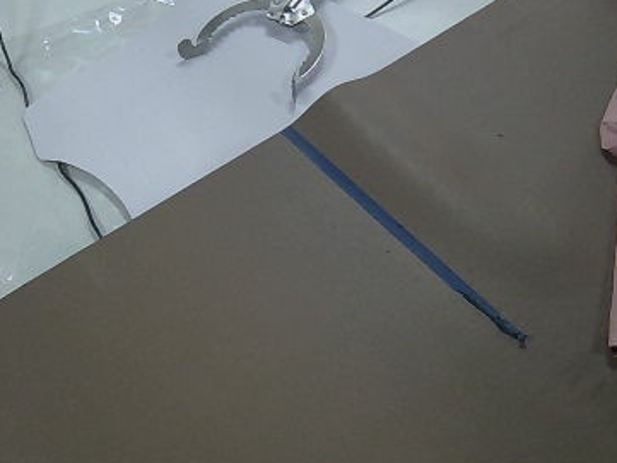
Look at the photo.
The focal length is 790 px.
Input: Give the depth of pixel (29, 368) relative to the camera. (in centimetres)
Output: 51.6 cm
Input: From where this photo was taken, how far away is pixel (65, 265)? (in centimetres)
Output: 56.4 cm
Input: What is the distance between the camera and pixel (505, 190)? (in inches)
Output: 23.3 in
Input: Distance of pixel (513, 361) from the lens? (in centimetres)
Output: 50.6 cm
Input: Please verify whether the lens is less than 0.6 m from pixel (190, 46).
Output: nope
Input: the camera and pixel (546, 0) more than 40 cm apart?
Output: yep
